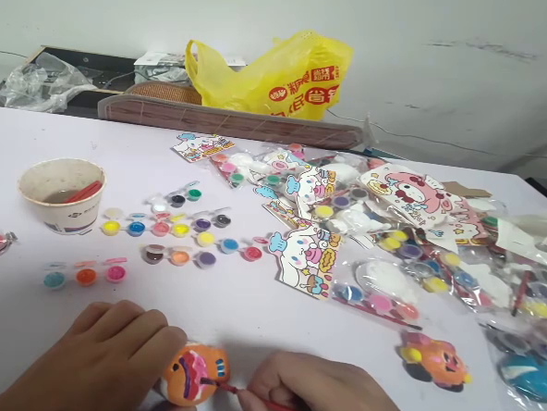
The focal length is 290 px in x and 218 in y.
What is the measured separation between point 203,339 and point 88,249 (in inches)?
5.71

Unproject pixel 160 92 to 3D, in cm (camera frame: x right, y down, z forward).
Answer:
(-23.3, -32.7, 56.5)

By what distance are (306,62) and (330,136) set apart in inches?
8.24

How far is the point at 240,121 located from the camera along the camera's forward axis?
1.439 ft

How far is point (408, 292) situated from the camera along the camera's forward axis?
0.380 meters

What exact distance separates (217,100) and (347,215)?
1.160ft

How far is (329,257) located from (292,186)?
11.5 cm

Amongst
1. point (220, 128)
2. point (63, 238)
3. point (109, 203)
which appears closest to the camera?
point (63, 238)

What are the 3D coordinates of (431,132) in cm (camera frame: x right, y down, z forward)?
(57.4, -38.9, 135.8)

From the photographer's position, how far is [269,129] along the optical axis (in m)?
0.468

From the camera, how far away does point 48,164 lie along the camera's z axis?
21.5 centimetres

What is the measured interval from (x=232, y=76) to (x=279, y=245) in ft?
1.382

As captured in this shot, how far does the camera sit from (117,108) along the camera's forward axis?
362 mm

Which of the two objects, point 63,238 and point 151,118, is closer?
point 63,238

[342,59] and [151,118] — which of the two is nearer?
[151,118]

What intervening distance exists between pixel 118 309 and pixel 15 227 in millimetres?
160

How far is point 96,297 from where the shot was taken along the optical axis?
0.779 feet

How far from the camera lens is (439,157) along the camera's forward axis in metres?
1.509

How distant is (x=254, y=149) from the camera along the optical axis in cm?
47.1

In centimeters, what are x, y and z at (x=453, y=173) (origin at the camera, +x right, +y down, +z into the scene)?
(26.7, -7.5, 58.4)

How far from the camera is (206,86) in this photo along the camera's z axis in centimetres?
52.7

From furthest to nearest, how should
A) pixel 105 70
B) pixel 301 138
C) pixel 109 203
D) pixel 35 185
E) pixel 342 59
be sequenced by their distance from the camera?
pixel 105 70, pixel 342 59, pixel 301 138, pixel 109 203, pixel 35 185

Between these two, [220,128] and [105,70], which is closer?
[220,128]
